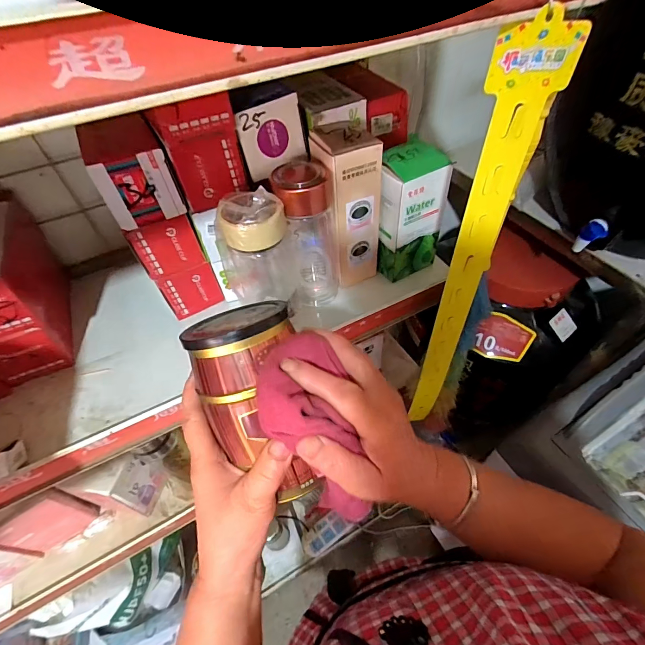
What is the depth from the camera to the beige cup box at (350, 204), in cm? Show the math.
Edges: (338, 123), (374, 276)
Physical size across the view ≈ 20.1 cm
Size in pixels = sqrt((374 - 338)^2 + (276 - 123)^2) = 157 px
Focal length ≈ 360 px
Distance = focal length * physical size / size in pixels = 360 * 20.1 / 157 = 46.1 cm
